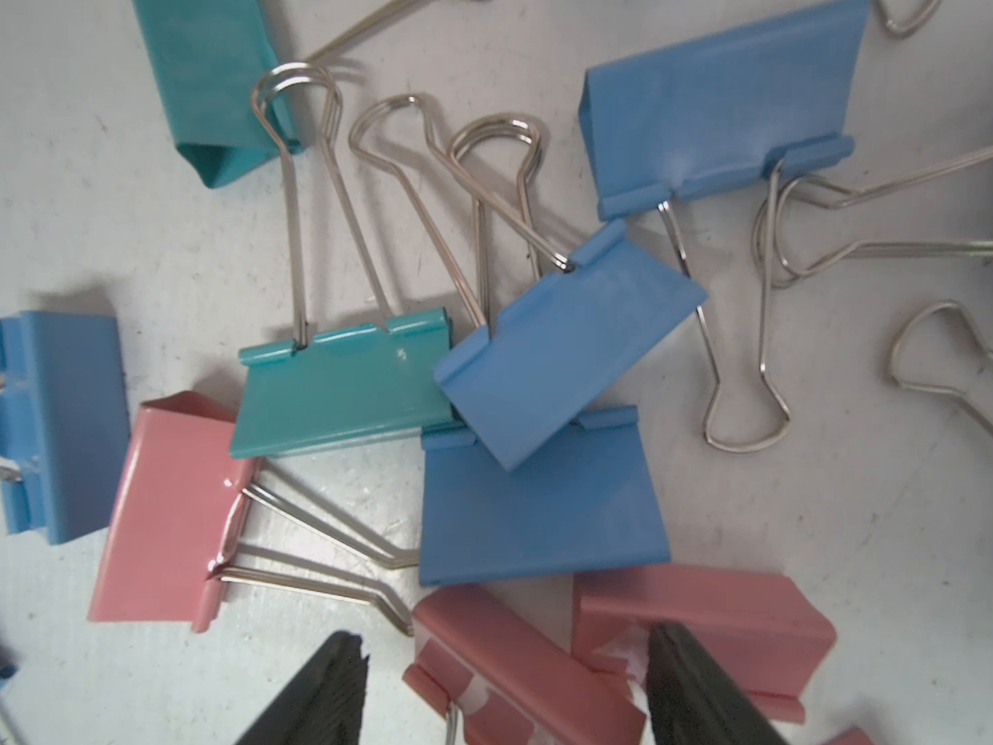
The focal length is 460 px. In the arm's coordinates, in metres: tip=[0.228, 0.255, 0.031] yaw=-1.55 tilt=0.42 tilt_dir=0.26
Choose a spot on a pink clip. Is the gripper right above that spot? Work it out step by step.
Pink clip: pixel (525, 700)
Spot straight below the gripper: (495, 644)
Gap right in the picture ~ 0.007 m
Gap up in the picture ~ -0.007 m
Picture right, in the arm's axes = (cos(yaw), sin(yaw)) = (cos(-1.55), sin(-1.55)) = (0.021, -1.000)
Picture up, in the arm's axes = (-sin(yaw), cos(yaw)) = (1.000, 0.021)
Move = gap right * picture right + gap up * picture up = 0.007 * (0.021, -1.000) + (-0.007) * (1.000, 0.021) = (-0.007, -0.007) m
Goal = tip + move = (0.228, 0.255) + (-0.007, -0.007) = (0.221, 0.248) m
Length of the move = sqrt((-0.007)**2 + (-0.007)**2) = 0.010 m
Lined up (within 0.02 m)? 0.010 < 0.02, so yes
